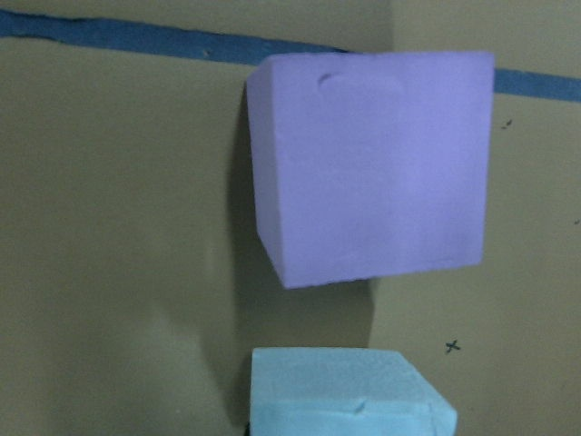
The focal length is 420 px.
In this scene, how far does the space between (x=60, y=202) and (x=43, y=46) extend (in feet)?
0.173

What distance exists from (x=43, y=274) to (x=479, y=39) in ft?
0.634

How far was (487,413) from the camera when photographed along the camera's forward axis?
21.8cm

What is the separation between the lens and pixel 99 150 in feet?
0.491

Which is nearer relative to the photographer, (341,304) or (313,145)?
(313,145)

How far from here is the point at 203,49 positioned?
0.489 ft

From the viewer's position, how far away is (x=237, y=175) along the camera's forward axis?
0.162 meters

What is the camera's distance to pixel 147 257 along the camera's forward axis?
162 mm

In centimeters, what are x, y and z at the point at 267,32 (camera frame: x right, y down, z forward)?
(-0.9, -6.7, 15.2)

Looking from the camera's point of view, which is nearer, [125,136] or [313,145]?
[313,145]

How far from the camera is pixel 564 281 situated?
8.22 inches

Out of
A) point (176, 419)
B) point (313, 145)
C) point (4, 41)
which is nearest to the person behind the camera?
point (313, 145)

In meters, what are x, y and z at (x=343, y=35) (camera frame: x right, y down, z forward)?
(0.020, -0.068, 0.158)

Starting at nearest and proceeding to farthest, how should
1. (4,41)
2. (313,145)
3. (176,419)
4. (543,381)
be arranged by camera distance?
1. (313,145)
2. (4,41)
3. (176,419)
4. (543,381)

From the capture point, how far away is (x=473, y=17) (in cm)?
16.7

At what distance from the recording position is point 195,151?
0.156m

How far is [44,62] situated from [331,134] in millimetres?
104

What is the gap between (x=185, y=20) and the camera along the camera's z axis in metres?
0.146

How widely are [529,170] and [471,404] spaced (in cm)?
12.1

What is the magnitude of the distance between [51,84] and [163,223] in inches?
2.38

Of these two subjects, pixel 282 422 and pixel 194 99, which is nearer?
pixel 282 422

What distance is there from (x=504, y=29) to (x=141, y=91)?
0.146 meters

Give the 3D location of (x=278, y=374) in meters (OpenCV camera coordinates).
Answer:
(-0.005, 0.054, 0.142)
